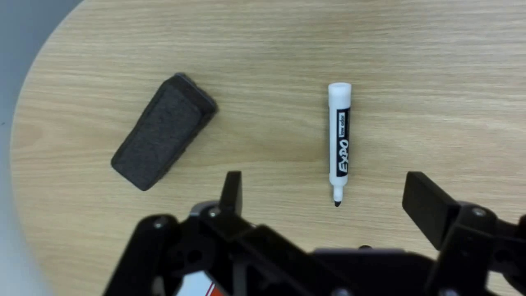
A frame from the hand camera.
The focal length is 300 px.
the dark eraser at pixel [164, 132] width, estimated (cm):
5.2
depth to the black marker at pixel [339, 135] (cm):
25.2
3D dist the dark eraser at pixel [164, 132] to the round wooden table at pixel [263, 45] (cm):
12.0
